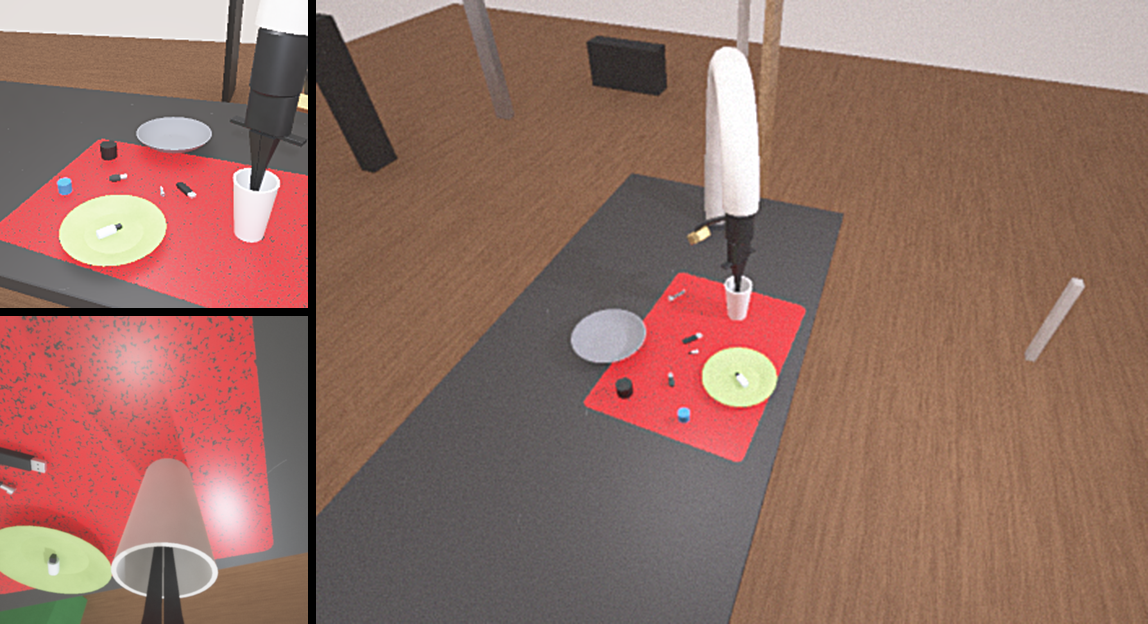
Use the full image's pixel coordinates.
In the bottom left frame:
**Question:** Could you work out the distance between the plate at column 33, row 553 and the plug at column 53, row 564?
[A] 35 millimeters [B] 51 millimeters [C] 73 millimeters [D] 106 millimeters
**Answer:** [A] 35 millimeters

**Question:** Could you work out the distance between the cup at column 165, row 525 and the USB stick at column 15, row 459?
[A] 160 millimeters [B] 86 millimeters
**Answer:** [A] 160 millimeters

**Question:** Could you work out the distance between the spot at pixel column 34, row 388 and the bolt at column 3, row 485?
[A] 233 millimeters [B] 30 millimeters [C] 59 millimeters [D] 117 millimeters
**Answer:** [D] 117 millimeters

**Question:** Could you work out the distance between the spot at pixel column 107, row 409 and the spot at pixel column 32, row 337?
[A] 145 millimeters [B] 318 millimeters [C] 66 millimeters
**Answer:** [C] 66 millimeters

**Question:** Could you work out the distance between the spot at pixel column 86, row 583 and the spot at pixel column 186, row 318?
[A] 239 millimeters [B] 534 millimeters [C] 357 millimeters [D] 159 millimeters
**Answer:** [C] 357 millimeters

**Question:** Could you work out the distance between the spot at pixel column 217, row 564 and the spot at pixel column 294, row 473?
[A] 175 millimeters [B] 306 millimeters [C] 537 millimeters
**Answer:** [A] 175 millimeters

